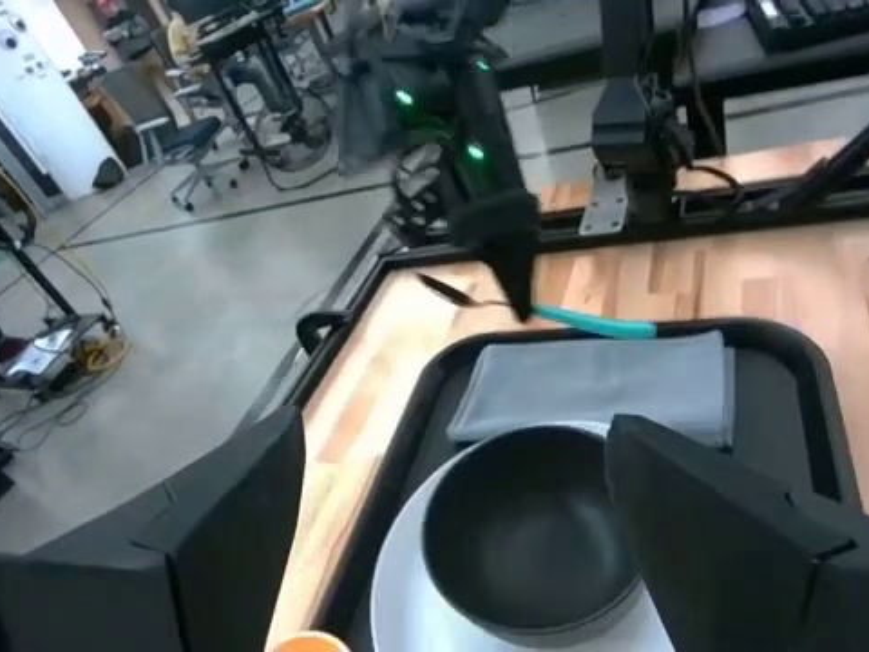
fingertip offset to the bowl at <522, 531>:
right 3 in, down 9 in, forward 10 in
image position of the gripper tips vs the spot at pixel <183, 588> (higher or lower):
higher
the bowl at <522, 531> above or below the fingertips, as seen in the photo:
below
